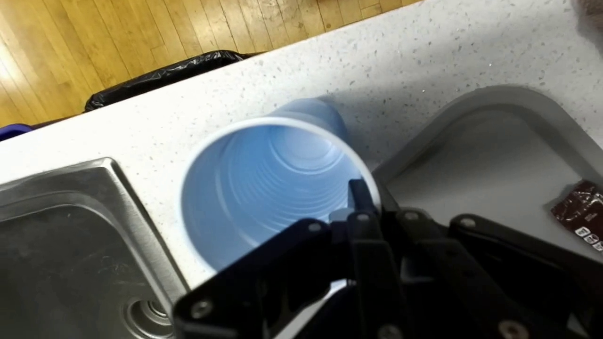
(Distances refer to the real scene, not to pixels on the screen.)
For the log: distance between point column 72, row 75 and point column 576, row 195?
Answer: 150.8 centimetres
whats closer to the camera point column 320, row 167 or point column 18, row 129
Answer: point column 320, row 167
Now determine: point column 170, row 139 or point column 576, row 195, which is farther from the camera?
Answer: point column 170, row 139
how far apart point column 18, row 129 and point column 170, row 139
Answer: 72.7 centimetres
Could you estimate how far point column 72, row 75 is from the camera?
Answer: 126.8 centimetres
